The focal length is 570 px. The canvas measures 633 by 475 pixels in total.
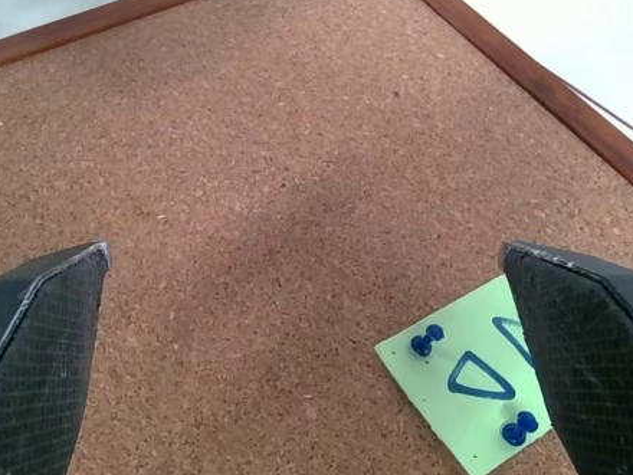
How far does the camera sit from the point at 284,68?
0.926 ft

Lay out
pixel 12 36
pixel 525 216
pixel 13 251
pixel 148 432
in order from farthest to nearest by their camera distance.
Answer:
pixel 12 36 → pixel 525 216 → pixel 13 251 → pixel 148 432

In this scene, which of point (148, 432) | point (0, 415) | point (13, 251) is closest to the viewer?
point (0, 415)

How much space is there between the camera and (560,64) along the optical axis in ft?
0.996

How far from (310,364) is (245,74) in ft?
0.497

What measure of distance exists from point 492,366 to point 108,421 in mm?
133

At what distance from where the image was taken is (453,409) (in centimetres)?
19.7

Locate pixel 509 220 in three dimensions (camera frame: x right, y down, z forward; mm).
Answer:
(79, -7, 241)

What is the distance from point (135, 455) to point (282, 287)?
7.8cm

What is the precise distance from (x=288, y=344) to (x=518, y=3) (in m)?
0.246

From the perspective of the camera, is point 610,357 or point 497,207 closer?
point 610,357

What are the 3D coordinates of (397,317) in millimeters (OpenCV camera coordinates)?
(29, 29, 215)

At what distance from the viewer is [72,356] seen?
0.255 ft

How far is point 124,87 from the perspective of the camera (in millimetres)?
267

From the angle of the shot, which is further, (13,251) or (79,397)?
(13,251)

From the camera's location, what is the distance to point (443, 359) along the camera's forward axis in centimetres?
20.6

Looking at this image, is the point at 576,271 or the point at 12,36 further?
the point at 12,36

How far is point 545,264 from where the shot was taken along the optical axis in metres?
0.093

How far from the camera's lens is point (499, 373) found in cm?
20.5

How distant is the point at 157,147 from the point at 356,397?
0.137m

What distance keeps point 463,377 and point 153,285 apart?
11.7 cm

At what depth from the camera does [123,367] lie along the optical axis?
7.69 inches

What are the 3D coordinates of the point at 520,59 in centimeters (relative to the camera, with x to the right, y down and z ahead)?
(10.1, -8.9, 29.1)
